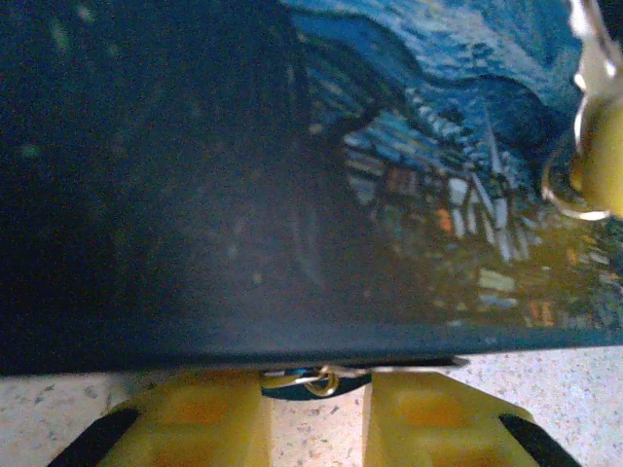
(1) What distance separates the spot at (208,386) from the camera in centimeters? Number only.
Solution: 7.2
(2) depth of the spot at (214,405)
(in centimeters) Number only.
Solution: 6.7
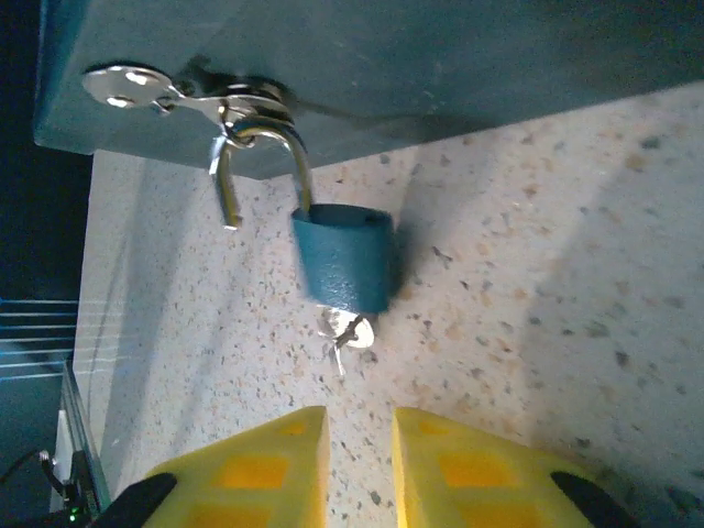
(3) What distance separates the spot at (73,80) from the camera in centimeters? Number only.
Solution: 8.3
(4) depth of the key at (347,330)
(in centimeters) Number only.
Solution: 12.6
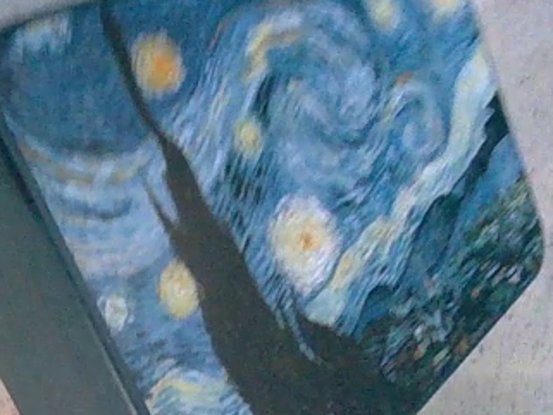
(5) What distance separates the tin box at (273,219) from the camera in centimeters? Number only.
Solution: 16.0
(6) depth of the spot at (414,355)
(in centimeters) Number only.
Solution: 19.0
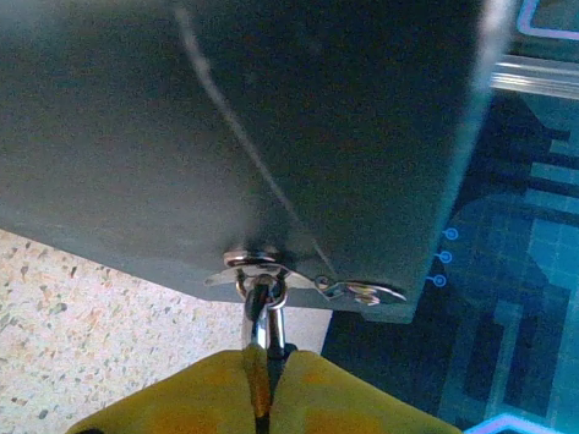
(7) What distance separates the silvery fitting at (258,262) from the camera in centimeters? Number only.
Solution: 9.5
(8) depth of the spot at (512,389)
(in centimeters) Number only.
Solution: 67.0
